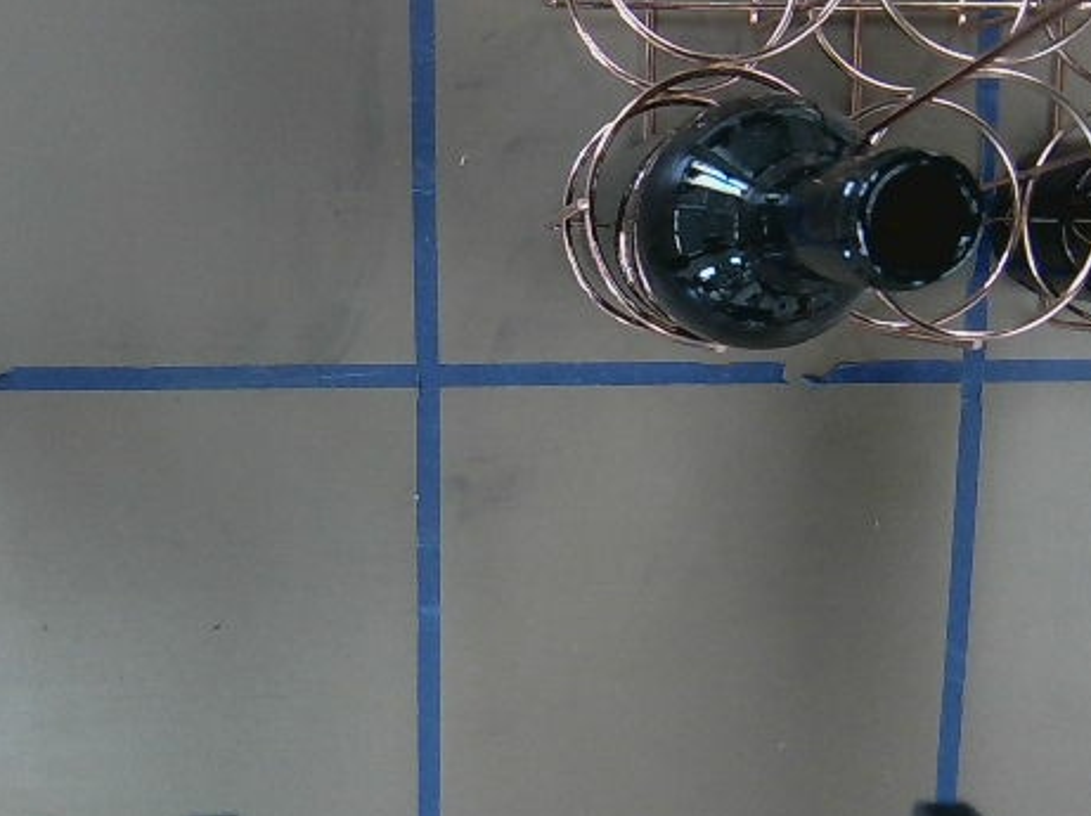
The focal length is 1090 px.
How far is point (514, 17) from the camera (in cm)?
44.8
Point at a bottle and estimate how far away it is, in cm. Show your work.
Position in the image: (763, 216)
Opposite edges: (749, 97), (846, 312)
Apparent size = √((846 − 749)² + (312 − 97)²) = 236 px
Actual size ≈ 6.5 cm
Depth = focal length × actual size / apparent size = 1090 × 6.5 / 236 = 30.0 cm
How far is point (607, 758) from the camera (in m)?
0.493
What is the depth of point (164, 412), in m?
0.463
